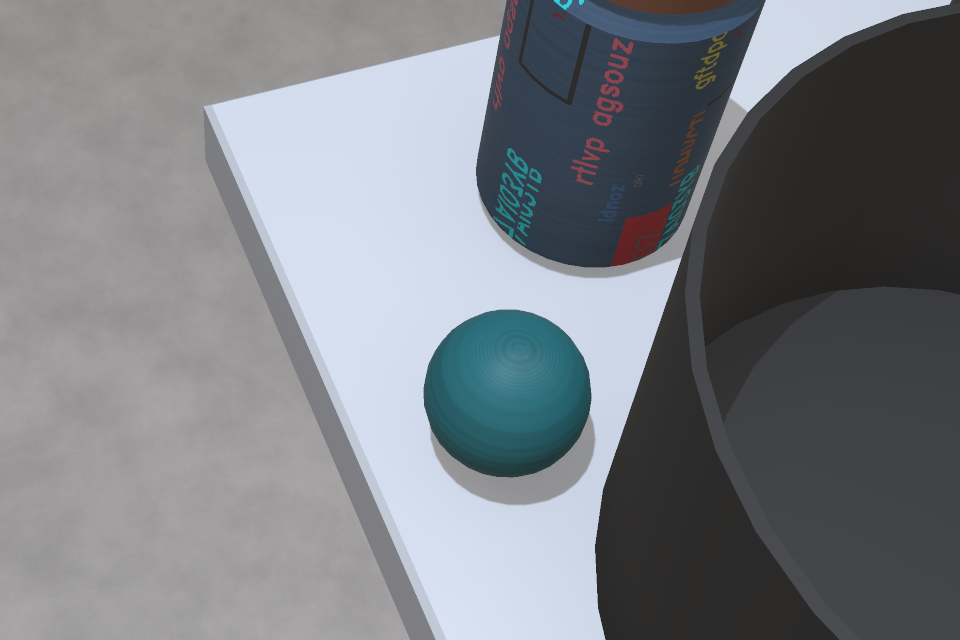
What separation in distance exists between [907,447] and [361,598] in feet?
2.59

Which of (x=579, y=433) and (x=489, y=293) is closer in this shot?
(x=579, y=433)

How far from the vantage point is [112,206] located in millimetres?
1340

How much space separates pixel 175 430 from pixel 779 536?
880mm

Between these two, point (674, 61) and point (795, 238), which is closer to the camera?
point (674, 61)

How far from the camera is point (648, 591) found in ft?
1.14

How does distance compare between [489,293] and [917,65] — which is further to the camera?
[489,293]

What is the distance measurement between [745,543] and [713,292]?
12.9 centimetres

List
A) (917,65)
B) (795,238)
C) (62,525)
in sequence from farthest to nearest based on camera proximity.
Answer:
1. (62,525)
2. (795,238)
3. (917,65)

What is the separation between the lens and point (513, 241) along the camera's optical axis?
1.498 feet

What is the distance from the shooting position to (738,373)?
43.6 cm

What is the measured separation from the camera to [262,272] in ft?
1.51

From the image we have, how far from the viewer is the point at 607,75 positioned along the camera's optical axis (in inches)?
15.05

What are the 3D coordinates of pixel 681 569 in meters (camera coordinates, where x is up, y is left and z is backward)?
(-0.051, -0.041, -0.324)

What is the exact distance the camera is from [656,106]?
0.39 meters

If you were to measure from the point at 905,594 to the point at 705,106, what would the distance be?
0.14 m

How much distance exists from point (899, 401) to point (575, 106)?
0.13 meters

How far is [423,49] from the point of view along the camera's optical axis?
4.861 ft

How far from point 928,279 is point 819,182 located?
0.07 metres

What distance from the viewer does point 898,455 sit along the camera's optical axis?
42.7cm

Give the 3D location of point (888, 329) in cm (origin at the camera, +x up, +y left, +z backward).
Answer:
(-0.3, -11.6, -45.0)

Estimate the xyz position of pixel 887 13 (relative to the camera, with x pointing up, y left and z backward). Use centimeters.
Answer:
(10.2, -13.6, -52.7)

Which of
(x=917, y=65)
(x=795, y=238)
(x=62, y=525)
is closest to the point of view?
(x=917, y=65)
